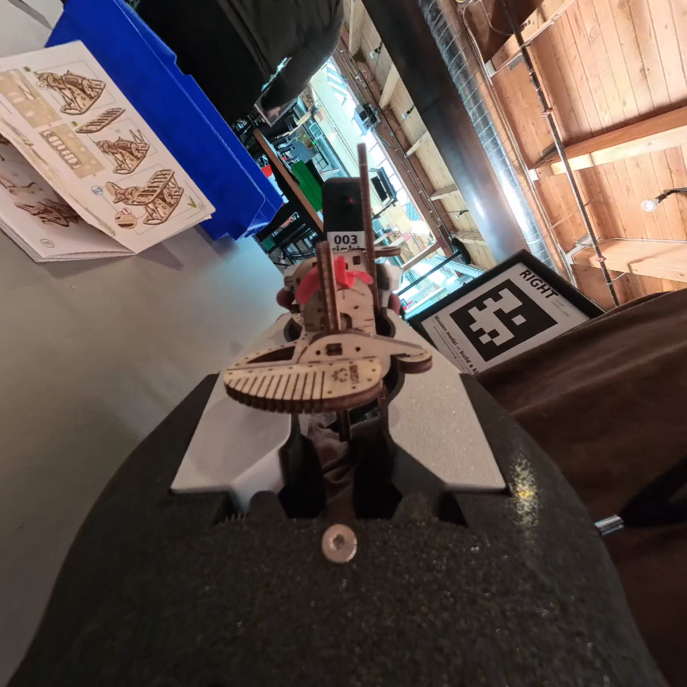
Camera distance of the open instruction booklet near (93, 149)?
Answer: The depth at the open instruction booklet near (93, 149) is 0.251 meters.
Can you tell how far the red propeller near (347, 277) is from the camera?
Answer: The camera's distance to the red propeller near (347, 277) comes out to 0.120 meters.
Can you tell if the brown sleeve near (576, 390) is more than 0.2 meters away from the camera?
Answer: yes
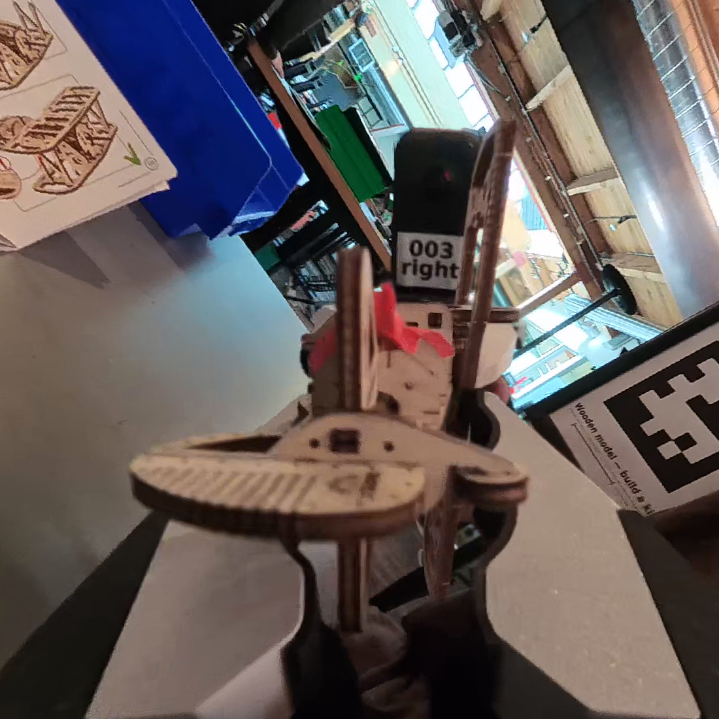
Camera distance of the wooden model near (372, 390)?
Answer: The depth at the wooden model near (372, 390) is 0.110 meters.
Can you tell how far pixel (421, 672) is from the camera?
Answer: The camera's distance to pixel (421, 672) comes out to 0.263 meters.
Can you tell if pixel (183, 278) is more than 0.2 meters away from the camera?
Answer: yes
